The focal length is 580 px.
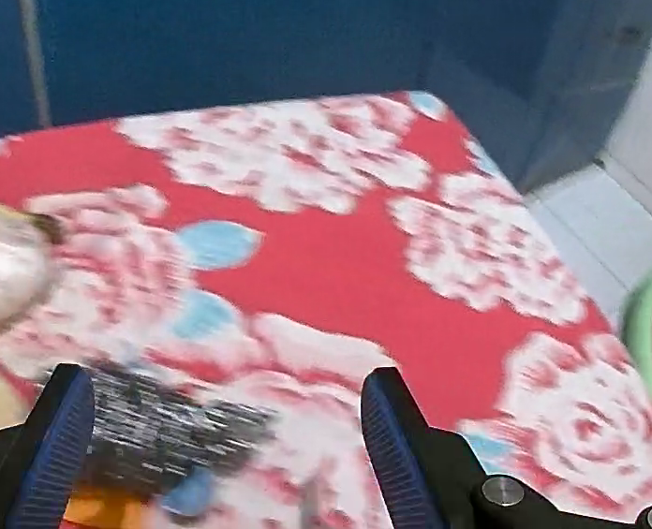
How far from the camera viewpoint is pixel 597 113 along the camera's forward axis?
112.6 cm

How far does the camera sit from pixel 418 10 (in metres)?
0.618

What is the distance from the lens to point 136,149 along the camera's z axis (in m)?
0.306

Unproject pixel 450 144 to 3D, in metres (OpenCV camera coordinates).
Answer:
(0.080, -0.075, 0.358)

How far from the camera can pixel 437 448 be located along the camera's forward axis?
9.4 cm

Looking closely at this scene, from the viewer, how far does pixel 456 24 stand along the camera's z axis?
0.674 m

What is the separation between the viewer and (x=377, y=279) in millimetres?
275

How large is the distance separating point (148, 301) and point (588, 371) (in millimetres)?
210

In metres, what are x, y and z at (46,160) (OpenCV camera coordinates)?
(-0.153, -0.057, 0.288)

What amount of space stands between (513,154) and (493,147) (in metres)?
0.091

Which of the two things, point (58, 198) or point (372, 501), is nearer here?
point (372, 501)

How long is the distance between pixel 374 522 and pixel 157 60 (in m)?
0.432

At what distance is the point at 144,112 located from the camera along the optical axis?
20.29 inches

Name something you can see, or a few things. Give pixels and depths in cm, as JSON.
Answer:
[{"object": "steel wool scourer", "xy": [171, 426], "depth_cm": 16.9}, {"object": "orange wrapper", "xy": [96, 510], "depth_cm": 17.6}, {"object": "red floral cloth", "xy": [340, 261], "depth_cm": 27.7}]

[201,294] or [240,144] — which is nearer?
[201,294]

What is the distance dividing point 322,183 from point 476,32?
51.3 cm

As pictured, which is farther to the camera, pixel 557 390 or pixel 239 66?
pixel 239 66

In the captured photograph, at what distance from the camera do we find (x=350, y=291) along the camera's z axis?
0.267m
